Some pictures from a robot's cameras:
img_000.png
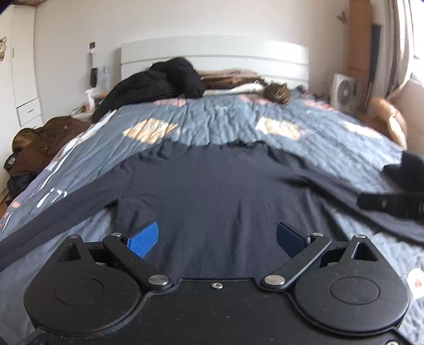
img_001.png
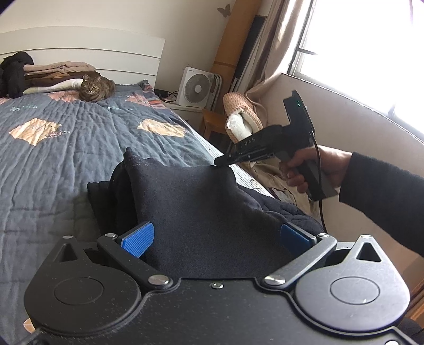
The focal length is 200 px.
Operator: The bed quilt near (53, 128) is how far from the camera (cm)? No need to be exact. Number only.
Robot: 51
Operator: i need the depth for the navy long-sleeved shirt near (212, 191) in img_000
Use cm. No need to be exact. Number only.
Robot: 42
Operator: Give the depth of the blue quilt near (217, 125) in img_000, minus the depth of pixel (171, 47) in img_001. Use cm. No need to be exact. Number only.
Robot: -64
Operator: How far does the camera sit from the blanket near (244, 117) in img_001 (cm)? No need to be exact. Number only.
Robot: 107
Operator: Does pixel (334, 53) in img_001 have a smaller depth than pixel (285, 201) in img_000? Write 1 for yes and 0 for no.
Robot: 0
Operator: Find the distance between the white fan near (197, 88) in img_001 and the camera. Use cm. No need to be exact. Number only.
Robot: 151
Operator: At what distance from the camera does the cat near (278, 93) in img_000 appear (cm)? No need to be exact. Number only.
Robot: 115
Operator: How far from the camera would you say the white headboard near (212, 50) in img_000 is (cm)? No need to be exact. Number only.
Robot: 142
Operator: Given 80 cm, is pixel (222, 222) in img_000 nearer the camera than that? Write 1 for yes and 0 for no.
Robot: 1
